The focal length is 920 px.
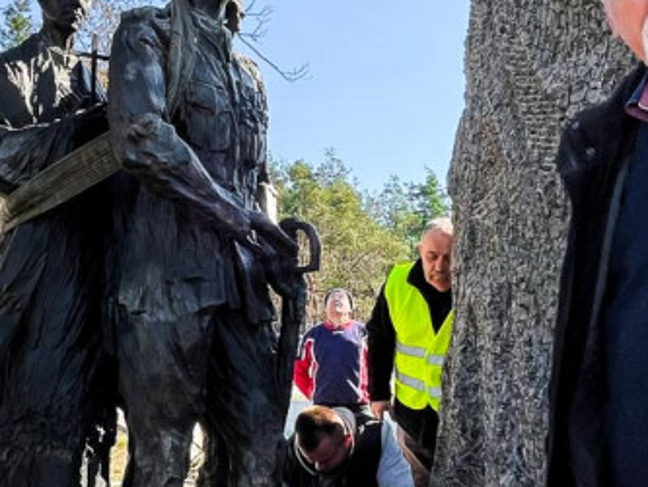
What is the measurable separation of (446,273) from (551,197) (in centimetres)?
140

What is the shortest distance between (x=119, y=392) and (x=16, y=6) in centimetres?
1770

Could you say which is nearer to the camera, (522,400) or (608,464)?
(608,464)

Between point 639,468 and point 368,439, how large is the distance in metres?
2.35

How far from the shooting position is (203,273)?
2653 millimetres

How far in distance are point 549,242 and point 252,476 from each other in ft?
3.76

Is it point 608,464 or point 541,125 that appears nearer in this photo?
point 608,464

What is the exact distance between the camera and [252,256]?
8.91 feet

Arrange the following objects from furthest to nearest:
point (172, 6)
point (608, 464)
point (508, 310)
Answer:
point (508, 310)
point (172, 6)
point (608, 464)

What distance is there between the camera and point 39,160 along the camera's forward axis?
2.79m

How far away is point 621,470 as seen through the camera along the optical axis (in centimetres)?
149

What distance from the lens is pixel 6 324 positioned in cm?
271

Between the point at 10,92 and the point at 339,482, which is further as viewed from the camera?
the point at 339,482

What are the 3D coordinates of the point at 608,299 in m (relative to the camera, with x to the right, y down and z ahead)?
(0.44, 0.09, 1.58)

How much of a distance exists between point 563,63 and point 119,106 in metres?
1.40

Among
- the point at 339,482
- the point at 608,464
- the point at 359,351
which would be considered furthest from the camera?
the point at 359,351

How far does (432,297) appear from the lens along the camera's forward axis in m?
4.43

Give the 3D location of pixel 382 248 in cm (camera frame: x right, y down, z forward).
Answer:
(188, 20, 3436)

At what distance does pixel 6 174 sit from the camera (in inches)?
109

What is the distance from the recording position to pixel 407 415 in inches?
181

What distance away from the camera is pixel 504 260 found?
3.12m

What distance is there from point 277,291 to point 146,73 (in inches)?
29.2

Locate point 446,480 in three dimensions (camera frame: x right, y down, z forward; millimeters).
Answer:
(385, 790, 3181)
